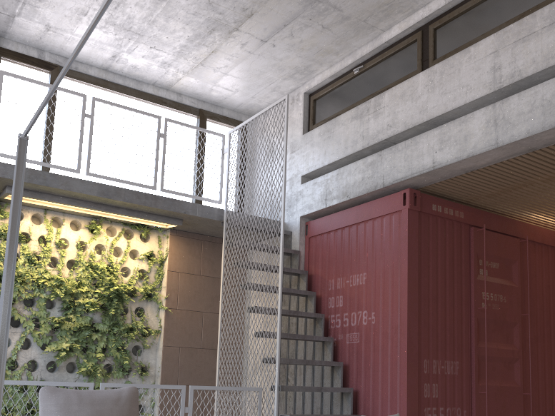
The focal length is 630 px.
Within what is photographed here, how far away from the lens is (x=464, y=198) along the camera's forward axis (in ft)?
23.9

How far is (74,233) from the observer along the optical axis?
8012mm

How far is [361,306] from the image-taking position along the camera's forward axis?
712 centimetres

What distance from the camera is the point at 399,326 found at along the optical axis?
21.5ft

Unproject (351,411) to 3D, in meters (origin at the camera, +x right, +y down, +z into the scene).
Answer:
(0.83, 2.26, 6.72)

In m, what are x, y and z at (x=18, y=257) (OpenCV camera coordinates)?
(-3.11, 0.60, 7.64)

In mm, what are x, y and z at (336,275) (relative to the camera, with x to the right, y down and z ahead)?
(726, 821, 7617)

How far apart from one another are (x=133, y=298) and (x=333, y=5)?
4.33 metres

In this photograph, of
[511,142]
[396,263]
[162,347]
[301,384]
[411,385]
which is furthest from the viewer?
[162,347]

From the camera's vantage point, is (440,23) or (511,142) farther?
(440,23)

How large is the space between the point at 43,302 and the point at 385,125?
4.55m

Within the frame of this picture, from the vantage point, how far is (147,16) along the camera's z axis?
7506 mm

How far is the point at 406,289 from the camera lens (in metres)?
6.55

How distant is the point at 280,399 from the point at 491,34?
4.90 m

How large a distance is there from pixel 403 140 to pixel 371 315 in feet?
6.61

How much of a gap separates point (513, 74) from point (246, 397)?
4057 mm

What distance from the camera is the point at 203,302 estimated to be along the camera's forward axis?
8.57m

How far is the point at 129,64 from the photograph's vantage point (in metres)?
8.59

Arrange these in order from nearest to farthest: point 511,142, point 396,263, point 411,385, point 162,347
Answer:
point 511,142 < point 411,385 < point 396,263 < point 162,347

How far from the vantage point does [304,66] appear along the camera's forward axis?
842 centimetres

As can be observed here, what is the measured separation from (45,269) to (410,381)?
178 inches

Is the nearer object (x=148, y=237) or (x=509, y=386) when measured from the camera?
(x=509, y=386)

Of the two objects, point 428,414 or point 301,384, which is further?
point 301,384
